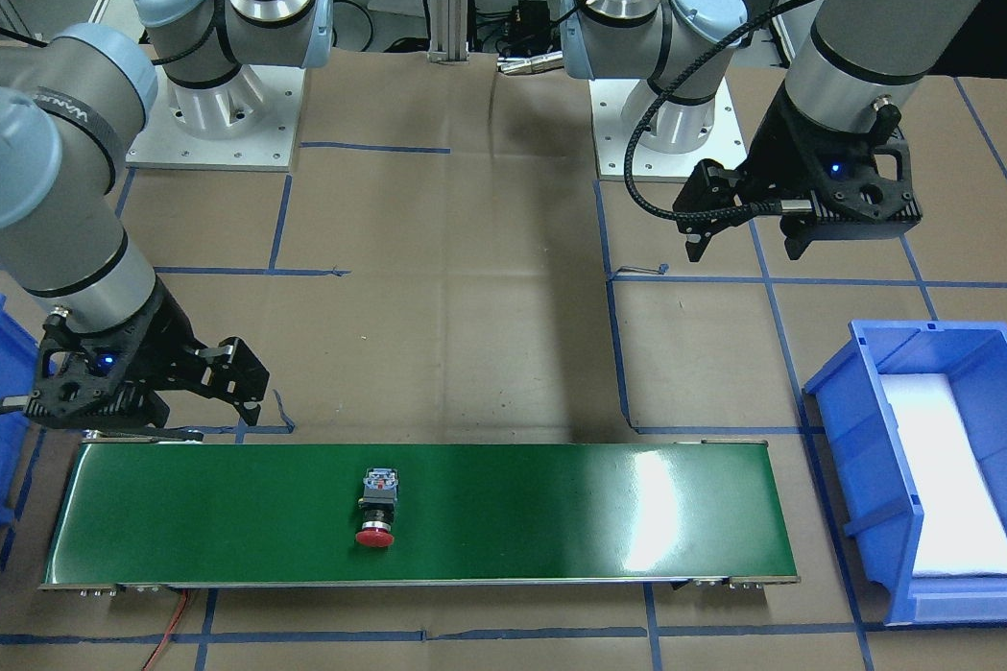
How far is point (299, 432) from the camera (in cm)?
84.4
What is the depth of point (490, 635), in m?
0.74
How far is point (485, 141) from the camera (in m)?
1.11
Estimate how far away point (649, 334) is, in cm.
94.1
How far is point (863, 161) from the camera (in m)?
0.43
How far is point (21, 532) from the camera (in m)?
0.77
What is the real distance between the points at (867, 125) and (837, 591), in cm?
58.4
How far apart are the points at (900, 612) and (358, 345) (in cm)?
71.0
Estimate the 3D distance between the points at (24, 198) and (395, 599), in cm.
54.6
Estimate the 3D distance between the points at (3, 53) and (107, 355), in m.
0.22
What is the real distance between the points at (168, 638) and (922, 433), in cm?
92.5
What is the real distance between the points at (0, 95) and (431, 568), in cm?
54.5
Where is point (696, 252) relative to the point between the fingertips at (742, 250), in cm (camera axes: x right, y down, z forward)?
-4.7, 0.5, -2.0
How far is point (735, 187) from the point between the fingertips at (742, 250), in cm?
10.2
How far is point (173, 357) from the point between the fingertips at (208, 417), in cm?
12.8
